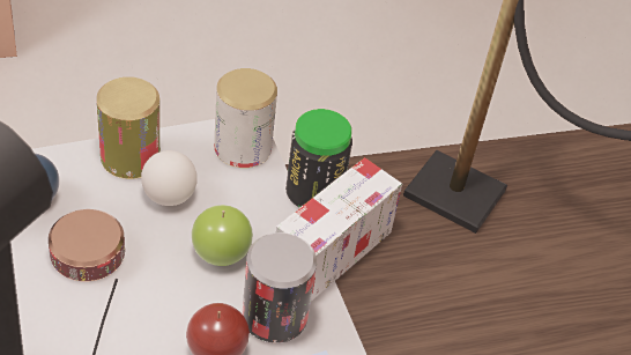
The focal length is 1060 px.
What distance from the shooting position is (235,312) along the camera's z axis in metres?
1.130

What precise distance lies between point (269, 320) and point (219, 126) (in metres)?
0.286

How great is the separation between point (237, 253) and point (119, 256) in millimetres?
134

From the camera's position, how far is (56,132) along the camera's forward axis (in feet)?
7.388

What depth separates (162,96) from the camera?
2358 mm

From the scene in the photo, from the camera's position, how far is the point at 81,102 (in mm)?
2320

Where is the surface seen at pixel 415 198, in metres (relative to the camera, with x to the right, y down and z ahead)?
(0.125, 0.026, 1.334)

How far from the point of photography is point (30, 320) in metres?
1.165

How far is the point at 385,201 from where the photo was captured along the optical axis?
1.225 metres

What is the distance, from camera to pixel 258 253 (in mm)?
1119

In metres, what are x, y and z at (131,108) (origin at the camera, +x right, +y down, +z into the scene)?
(-0.215, -0.081, 1.247)

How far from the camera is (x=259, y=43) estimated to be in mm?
2513

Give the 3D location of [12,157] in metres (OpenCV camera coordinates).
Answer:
(-0.131, -0.008, 0.459)

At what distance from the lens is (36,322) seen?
1.164m
